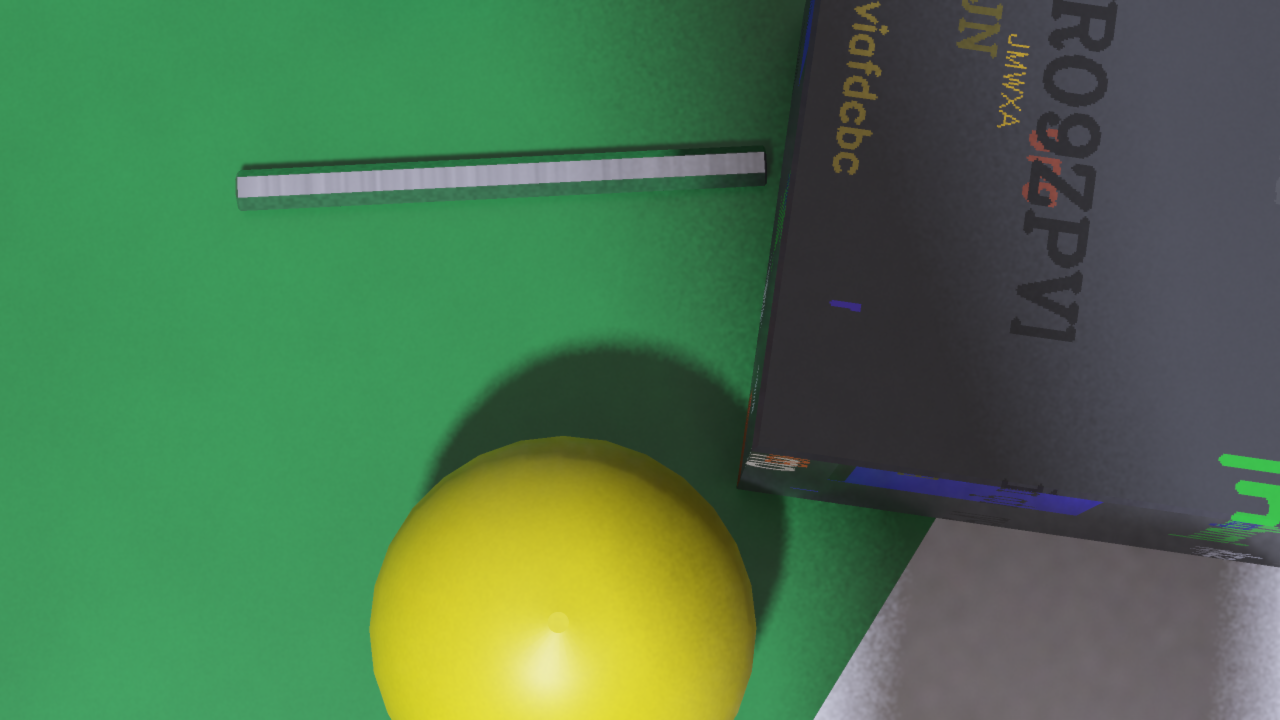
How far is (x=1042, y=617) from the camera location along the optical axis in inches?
18.65

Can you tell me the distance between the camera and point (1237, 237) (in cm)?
41.3

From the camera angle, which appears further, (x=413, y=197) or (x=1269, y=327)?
(x=413, y=197)

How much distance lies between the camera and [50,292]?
0.479m

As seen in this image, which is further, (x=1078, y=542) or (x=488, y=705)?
(x=1078, y=542)

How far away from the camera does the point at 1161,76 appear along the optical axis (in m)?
0.416

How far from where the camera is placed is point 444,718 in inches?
16.69

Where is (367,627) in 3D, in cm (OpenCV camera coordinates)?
(-4.3, 4.2, 47.3)

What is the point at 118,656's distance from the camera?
0.472 meters

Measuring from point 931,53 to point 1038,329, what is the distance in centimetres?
4.1

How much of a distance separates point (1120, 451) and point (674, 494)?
0.214 ft

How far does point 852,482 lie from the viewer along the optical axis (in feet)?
1.427

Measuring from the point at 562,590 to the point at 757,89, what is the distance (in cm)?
10.4

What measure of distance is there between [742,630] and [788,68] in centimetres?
10.0

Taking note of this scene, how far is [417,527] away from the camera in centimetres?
43.3

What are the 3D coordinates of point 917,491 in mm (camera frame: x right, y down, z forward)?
(40, 19, 434)

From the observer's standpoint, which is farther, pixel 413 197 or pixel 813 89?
pixel 413 197

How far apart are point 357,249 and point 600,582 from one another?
8.8 centimetres

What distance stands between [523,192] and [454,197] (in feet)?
0.036

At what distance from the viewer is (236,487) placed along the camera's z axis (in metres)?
0.476

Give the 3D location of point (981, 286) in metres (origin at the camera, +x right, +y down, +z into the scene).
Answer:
(0.047, -0.010, 0.413)
